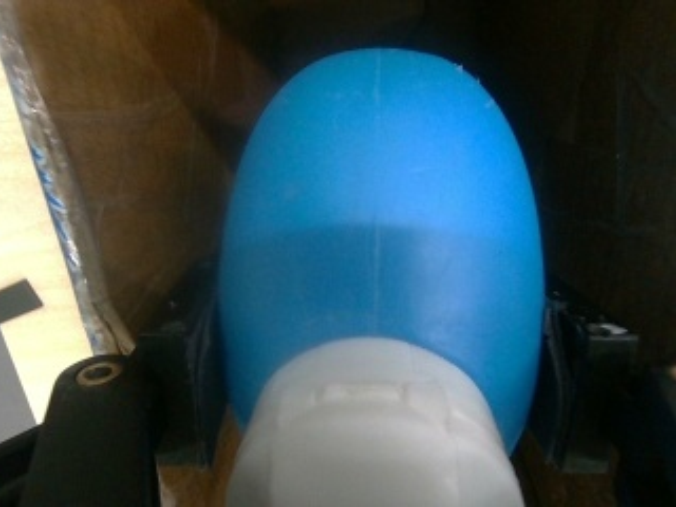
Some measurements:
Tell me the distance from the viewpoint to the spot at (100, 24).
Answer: ~7.7 cm
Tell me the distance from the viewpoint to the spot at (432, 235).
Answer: ~7.3 cm
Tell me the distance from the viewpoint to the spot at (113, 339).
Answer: ~6.6 cm
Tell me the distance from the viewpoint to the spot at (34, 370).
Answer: ~31.1 cm
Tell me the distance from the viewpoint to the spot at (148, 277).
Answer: ~7.6 cm
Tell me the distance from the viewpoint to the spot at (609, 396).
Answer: ~7.7 cm
